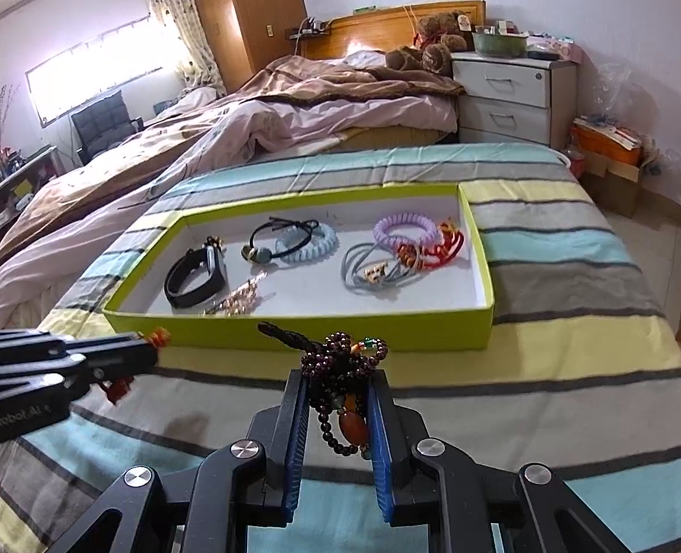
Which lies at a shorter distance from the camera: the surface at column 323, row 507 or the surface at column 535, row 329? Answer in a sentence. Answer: Of the surface at column 535, row 329 and the surface at column 323, row 507, the one nearer the lens is the surface at column 323, row 507.
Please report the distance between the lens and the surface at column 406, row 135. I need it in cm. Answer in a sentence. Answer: The scene depth at the surface at column 406, row 135 is 113.6 centimeters.
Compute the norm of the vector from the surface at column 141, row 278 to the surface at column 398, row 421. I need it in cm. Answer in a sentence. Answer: distance from the surface at column 141, row 278 to the surface at column 398, row 421 is roughly 27.7 centimeters
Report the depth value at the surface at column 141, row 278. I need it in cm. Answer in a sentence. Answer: The surface at column 141, row 278 has a depth from the camera of 28.2 centimeters.
